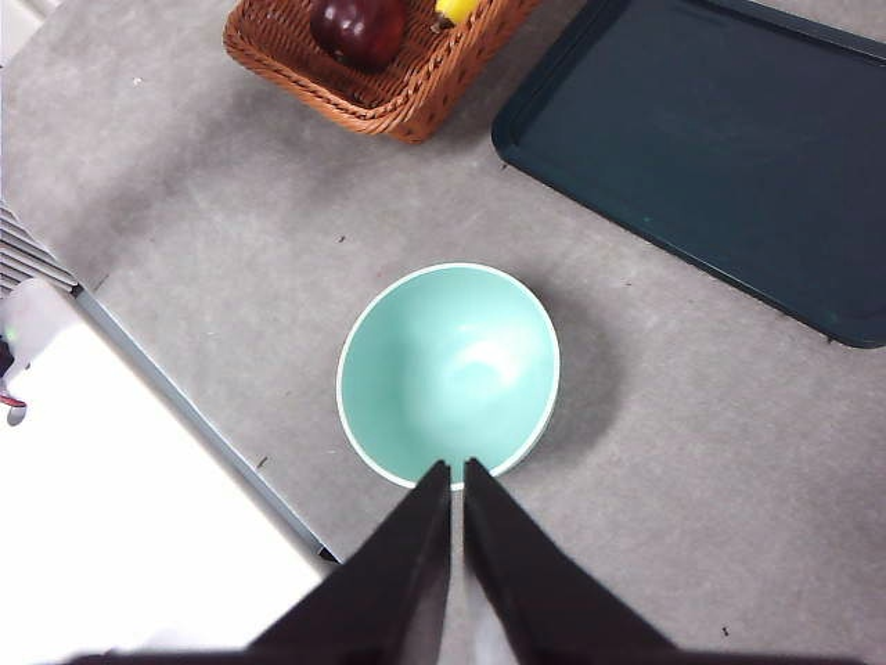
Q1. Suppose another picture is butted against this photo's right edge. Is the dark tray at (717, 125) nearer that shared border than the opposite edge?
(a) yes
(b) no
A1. (a)

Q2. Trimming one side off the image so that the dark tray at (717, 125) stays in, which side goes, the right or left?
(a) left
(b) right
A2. (a)

